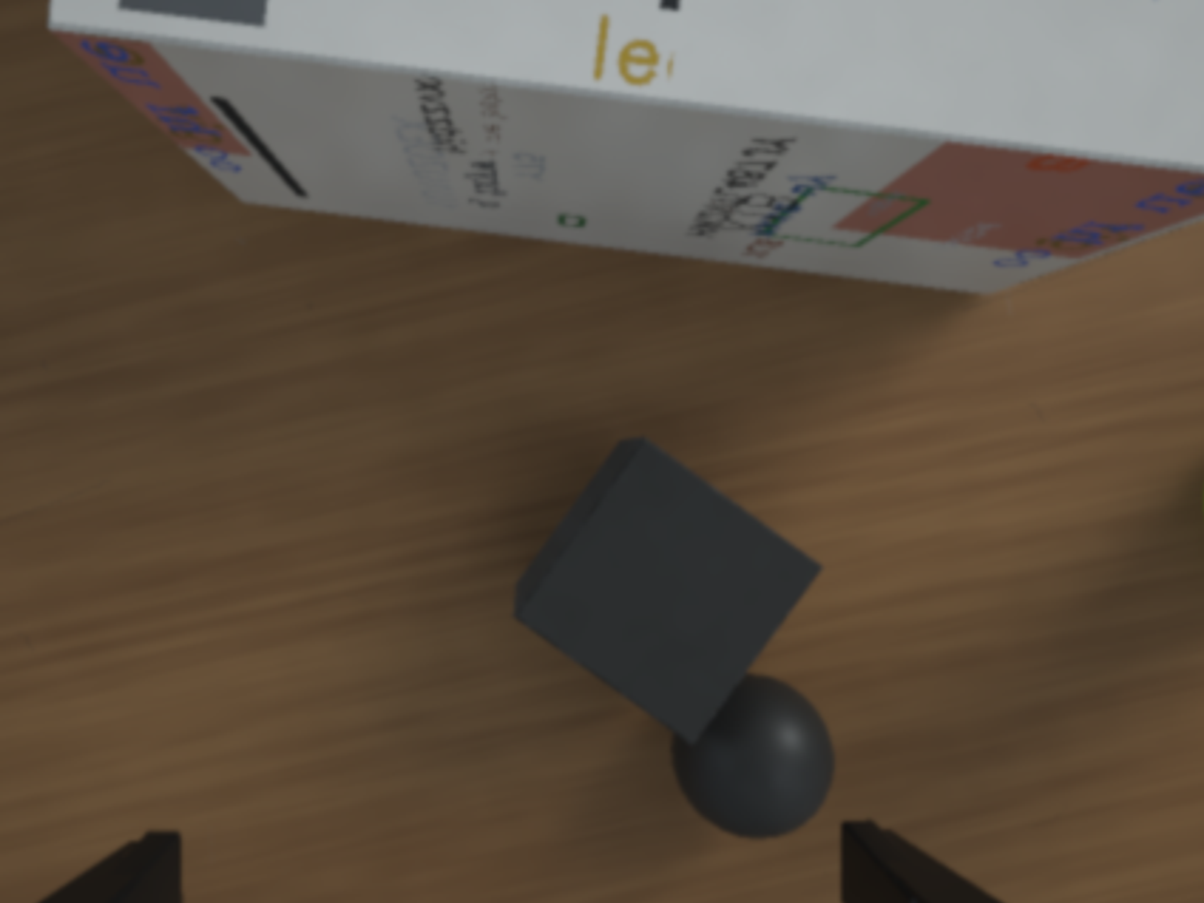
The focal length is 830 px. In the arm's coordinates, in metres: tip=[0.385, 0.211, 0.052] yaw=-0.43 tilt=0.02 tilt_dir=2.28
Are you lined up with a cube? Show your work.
Cube: at (663, 586)
Going straight down, the gripper lands at: (519, 699)
Gap right in the picture: about 0.032 m
Gap up in the picture: about 0.039 m
Picture right, in the arm's axes = (cos(yaw), sin(yaw)) = (cos(-0.43), sin(-0.43)) = (0.909, -0.417)
Picture up, in the arm's axes = (-sin(yaw), cos(yaw)) = (0.417, 0.909)
Move = gap right * picture right + gap up * picture up = 0.032 * (0.909, -0.417) + 0.039 * (0.417, 0.909) = (0.045, 0.022) m
Goal = tip + move = (0.385, 0.211) + (0.045, 0.022) = (0.430, 0.233) m
Distance to move = sqrt(0.045^2 + 0.022^2) = 0.050 m
Lined up (within 0.02 m)? 0.050 >= 0.02, so no
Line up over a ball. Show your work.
Ball: at (759, 762)
Going straight down, the gripper lands at: (519, 699)
Gap right in the picture: about 0.056 m
Gap up in the picture: about -0.004 m
Picture right, in the arm's axes = (cos(yaw), sin(yaw)) = (cos(-0.43), sin(-0.43)) = (0.909, -0.417)
Picture up, in the arm's axes = (-sin(yaw), cos(yaw)) = (0.417, 0.909)
Move = gap right * picture right + gap up * picture up = 0.056 * (0.909, -0.417) + (-0.004) * (0.417, 0.909) = (0.049, -0.027) m
Goal = tip + move = (0.385, 0.211) + (0.049, -0.027) = (0.434, 0.184) m
Distance to move = sqrt(0.049^2 + (-0.027)^2) = 0.056 m
Lined up before moving (within 0.02 m)? 0.056 >= 0.02, so no
